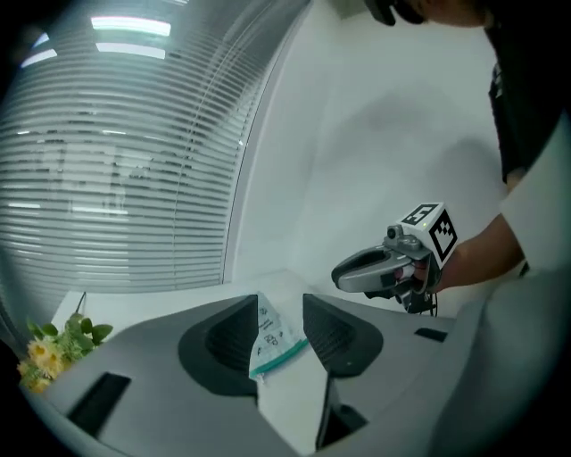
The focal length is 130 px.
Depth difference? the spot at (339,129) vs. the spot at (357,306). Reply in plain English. 0.387 m farther.
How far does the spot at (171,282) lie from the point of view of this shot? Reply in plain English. The depth is 0.324 m.
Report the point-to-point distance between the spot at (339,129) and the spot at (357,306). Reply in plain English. The distance is about 0.619 m.
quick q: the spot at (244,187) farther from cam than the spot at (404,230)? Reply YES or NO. YES
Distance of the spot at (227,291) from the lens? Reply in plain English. The depth is 0.387 m.
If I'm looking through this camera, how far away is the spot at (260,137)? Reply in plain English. About 0.394 m from the camera.
